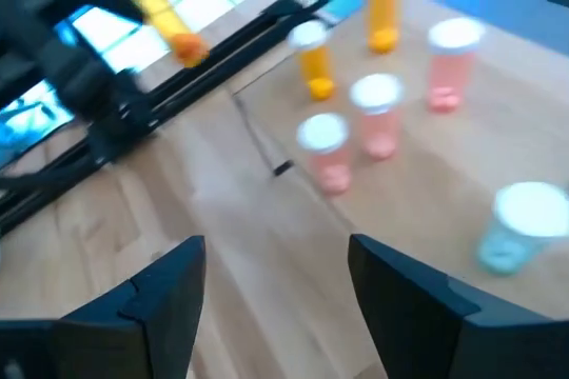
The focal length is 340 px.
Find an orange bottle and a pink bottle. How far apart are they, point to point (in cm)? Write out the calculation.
Orange bottle: pixel (383, 30), depth ≈ 28.8 cm
Pink bottle: pixel (375, 94), depth ≈ 20.4 cm
Gap in the image plane ≈ 8.7 cm
Depth gap = 28.8 - 20.4 = 8.4 cm
Distance = sqrt(gap in the image plane^2 + depth gap^2) = sqrt(8.7^2 + 8.4^2) = 12.1 cm
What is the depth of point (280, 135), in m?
0.293
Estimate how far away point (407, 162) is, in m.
0.240
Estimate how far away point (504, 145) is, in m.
0.223
